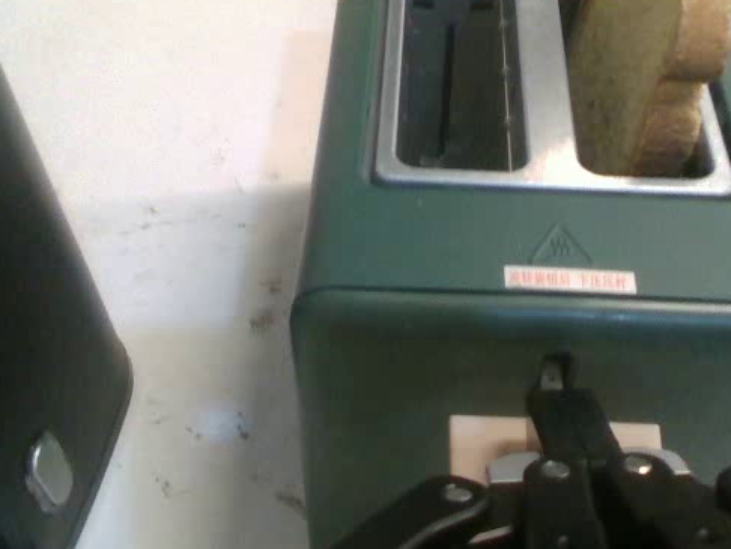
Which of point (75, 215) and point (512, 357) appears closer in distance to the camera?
point (512, 357)

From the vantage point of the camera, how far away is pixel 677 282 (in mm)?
208

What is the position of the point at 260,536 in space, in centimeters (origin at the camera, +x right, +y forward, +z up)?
(-3.9, 34.1, -9.8)

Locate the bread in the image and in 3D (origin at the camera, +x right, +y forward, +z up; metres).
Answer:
(650,51), at (0.078, 0.249, 0.061)

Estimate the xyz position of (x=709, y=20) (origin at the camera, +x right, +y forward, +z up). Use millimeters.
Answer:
(85, 224, 63)

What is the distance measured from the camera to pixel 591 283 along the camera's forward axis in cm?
20.7

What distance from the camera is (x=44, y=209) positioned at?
0.301 m

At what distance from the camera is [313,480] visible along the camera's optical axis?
26.6cm

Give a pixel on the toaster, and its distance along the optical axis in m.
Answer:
(552, 307), 0.204 m

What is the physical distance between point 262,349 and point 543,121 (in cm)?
19.5

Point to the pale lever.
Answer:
(476, 435)

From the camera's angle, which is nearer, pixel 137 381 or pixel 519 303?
pixel 519 303

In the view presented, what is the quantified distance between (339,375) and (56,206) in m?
0.143

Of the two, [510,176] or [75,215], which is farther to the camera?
[75,215]

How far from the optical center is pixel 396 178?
0.757 ft

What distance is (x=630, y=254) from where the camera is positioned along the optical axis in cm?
21.3

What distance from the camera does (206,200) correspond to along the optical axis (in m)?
0.464

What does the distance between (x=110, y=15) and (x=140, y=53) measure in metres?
0.046

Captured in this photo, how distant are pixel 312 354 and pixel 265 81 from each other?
1.128ft

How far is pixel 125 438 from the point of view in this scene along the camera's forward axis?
14.58 inches
